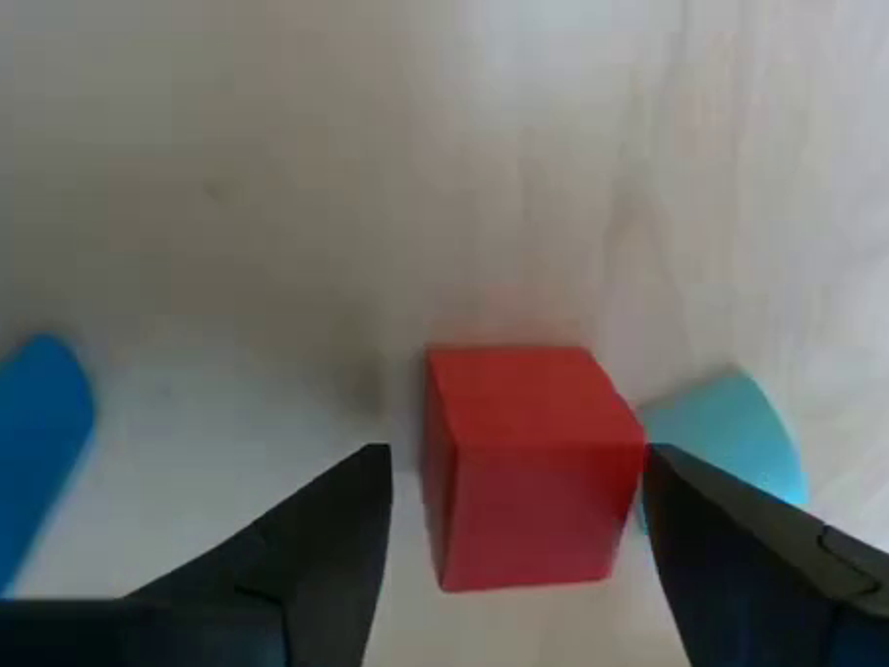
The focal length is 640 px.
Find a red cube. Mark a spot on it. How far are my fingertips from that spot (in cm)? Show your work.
Where the fingertips would meet: at (518, 467), depth ≈ 10.9 cm
Red cube: at (528, 463), depth ≈ 9.2 cm
Forward = object depth − fingertip depth = 9.2 − 10.9 = -1.7 cm
Right of the fingertips ≈ 0.0 cm
Down from the fingertips ≈ -0.3 cm
Total distance = √(forward² + right² + down²) = √((-1.7)² + 0.0² + (-0.3)²) = 1.7 cm
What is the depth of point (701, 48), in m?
0.095
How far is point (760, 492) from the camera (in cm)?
8.3
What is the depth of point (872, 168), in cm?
11.1
